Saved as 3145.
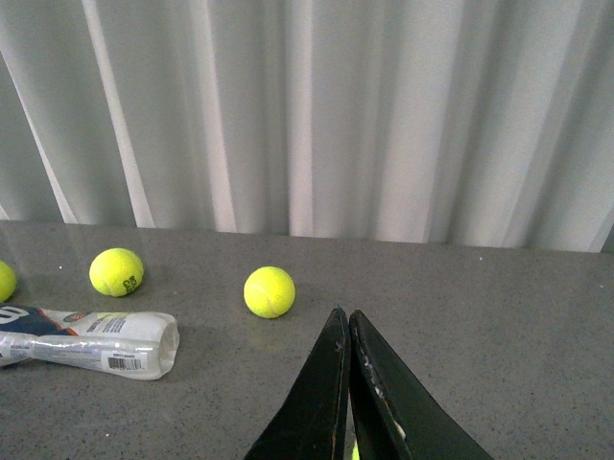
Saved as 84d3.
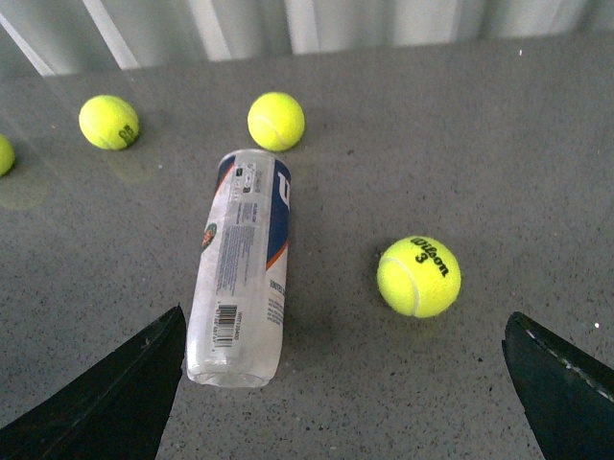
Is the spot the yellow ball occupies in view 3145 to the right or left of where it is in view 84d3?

left

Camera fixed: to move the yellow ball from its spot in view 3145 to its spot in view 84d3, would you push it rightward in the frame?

yes

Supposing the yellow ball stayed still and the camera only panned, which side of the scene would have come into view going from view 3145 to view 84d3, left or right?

left

